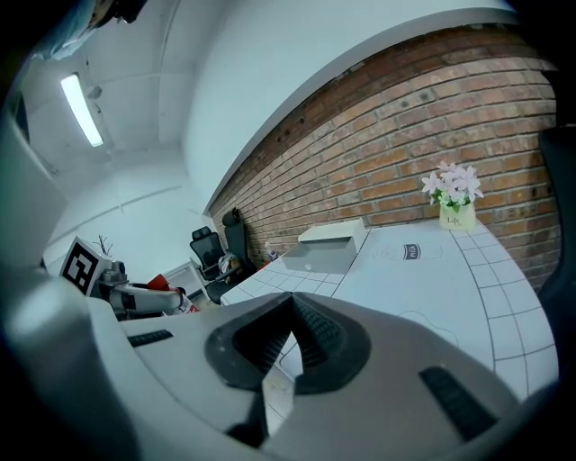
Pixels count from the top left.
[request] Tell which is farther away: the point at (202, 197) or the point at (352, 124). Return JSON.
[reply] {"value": "point at (202, 197)"}
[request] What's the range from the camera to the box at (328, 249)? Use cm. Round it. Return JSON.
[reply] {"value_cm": 52}
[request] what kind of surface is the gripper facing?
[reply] White tabletop with grid lines
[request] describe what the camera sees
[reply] A wide-angle view past a gripper shows a white gridded table with a pot of pale pink flowers against a brick wall, with black chairs and a black-and-white marker off to the left.
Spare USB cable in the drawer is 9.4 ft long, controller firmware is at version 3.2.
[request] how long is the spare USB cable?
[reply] The spare USB cable is 9.4 ft long.
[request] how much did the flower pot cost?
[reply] Can't tell from the photo
